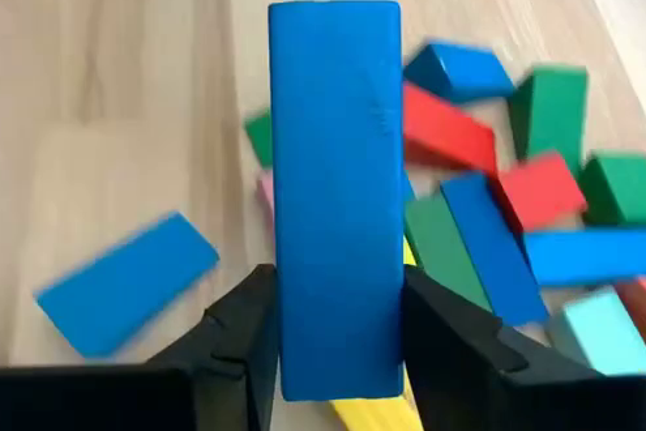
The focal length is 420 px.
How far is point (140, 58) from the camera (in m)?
0.221
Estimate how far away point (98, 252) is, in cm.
18.4
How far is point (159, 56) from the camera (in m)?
0.222
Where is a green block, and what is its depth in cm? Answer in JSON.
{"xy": [621, 187], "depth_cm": 20.0}
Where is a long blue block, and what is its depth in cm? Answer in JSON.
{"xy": [334, 38], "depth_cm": 9.5}
